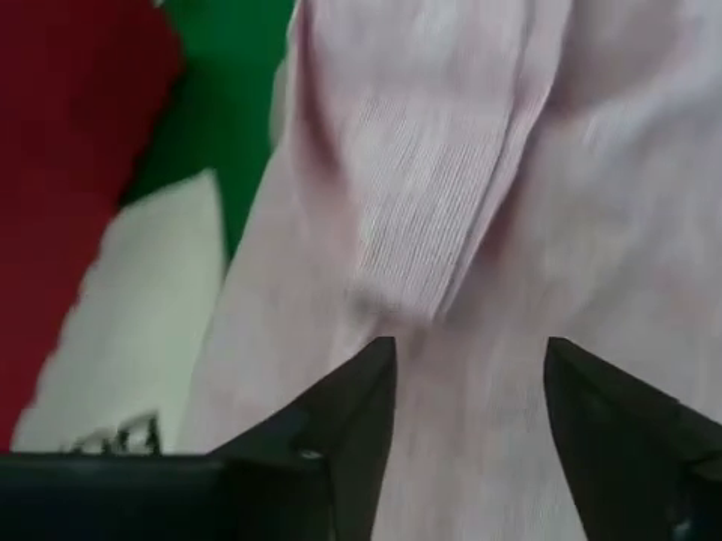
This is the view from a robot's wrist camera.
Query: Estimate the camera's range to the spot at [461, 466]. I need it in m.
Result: 0.211 metres
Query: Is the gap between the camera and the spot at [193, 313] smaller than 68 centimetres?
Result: Yep
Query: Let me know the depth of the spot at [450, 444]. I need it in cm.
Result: 21.5 centimetres
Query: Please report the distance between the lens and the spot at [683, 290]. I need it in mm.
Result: 201 millimetres
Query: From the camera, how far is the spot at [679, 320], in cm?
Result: 19.9 centimetres
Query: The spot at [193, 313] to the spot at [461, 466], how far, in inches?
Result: 6.9 inches
